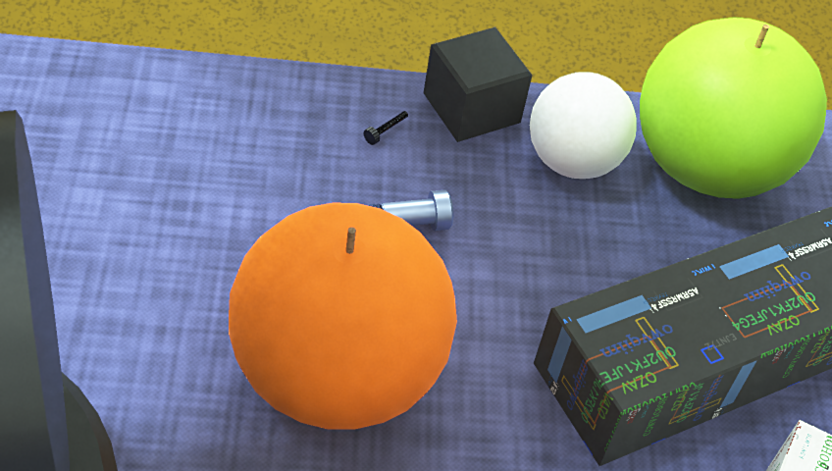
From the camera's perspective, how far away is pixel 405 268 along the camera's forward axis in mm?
399

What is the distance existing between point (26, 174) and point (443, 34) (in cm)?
119.4

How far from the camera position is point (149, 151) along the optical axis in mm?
507

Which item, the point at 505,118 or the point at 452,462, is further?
the point at 505,118

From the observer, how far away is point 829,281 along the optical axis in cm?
45.5

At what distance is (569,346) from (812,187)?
0.164m

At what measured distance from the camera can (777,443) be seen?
45.2 centimetres

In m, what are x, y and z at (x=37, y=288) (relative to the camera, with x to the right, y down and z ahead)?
(-0.088, 0.012, 0.298)

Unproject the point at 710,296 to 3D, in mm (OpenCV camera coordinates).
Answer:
(103, 21, 445)

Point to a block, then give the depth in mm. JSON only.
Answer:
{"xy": [476, 83], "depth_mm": 507}

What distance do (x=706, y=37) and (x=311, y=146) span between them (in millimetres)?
162

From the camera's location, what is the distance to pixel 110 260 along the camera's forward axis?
1.546ft

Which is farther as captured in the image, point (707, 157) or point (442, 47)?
point (442, 47)

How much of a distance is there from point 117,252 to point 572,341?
17.3cm

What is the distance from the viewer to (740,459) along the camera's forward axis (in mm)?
446

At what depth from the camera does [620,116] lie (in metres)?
0.495

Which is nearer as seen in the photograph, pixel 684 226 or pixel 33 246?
pixel 33 246

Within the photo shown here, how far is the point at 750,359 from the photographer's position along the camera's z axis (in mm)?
430
